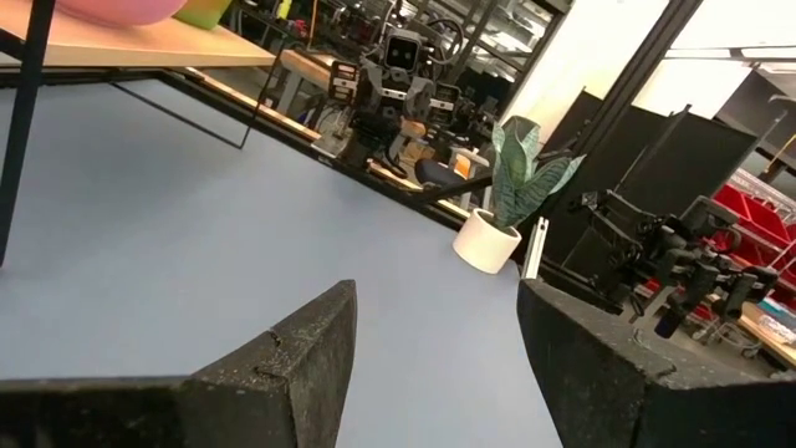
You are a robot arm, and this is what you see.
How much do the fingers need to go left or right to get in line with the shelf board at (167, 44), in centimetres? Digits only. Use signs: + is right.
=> -20.1
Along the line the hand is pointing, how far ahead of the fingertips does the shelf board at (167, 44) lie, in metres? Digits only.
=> 0.258
